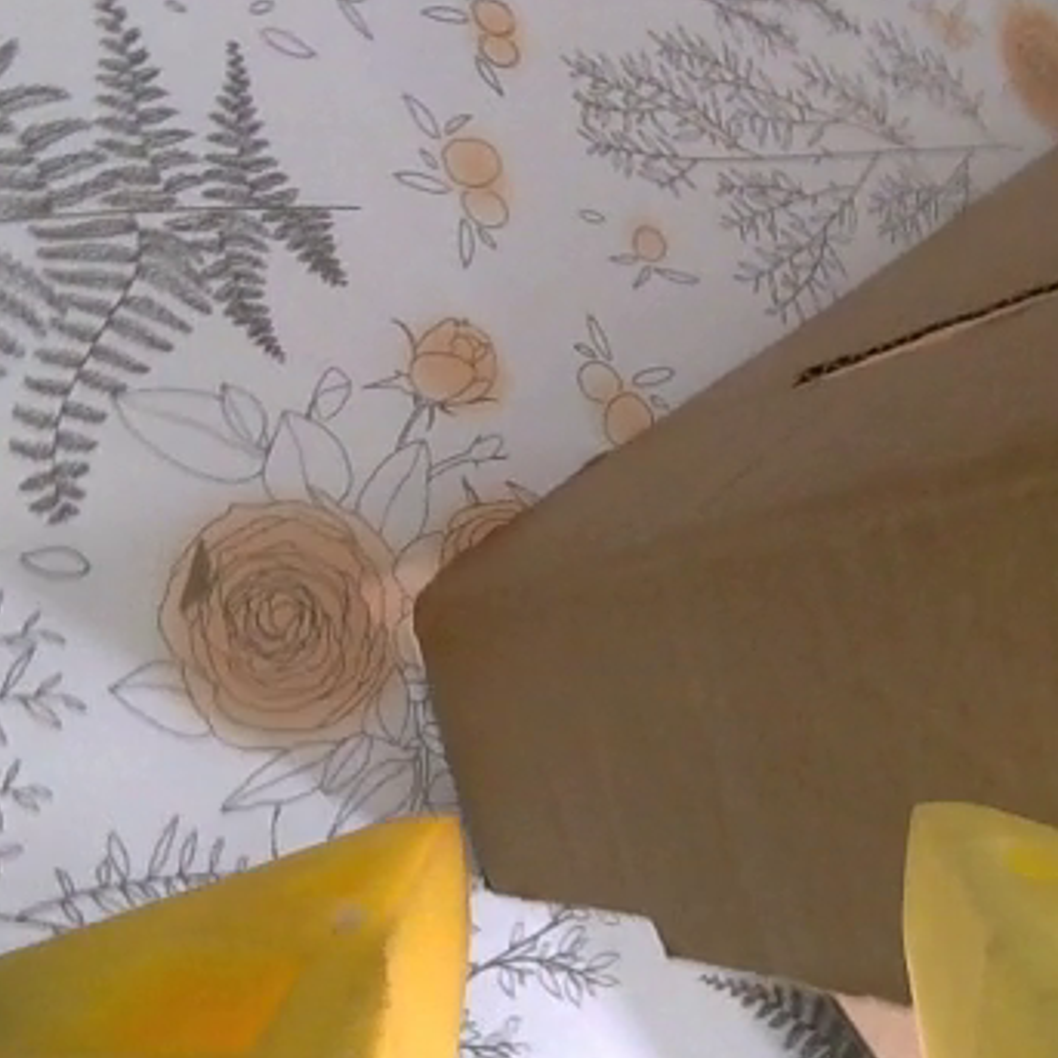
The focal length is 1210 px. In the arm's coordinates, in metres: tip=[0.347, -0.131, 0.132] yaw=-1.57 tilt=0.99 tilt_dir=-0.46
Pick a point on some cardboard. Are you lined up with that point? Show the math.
Cardboard: at (1037, 566)
Going straight down, the gripper lands at: (270, 906)
Error right in the image ≈ 0.025 m
Error up in the image ≈ 0.025 m
Image right, in the arm's axes = (cos(yaw), sin(yaw)) = (cos(-1.57), sin(-1.57)) = (0.001, -1.000)
Image up, in the arm's axes = (-sin(yaw), cos(yaw)) = (1.000, 0.001)
Move = error right × image right + error up × image up = 0.025 × (0.001, -1.000) + 0.025 × (1.000, 0.001) = (0.025, -0.025) m
Goal = tip + move = (0.347, -0.131) + (0.025, -0.025) = (0.372, -0.156) m
Distance to move = √(0.025² + (-0.025)²) = 0.035 m
Lined up (within 0.02 m)? 0.035 ≥ 0.02, so no
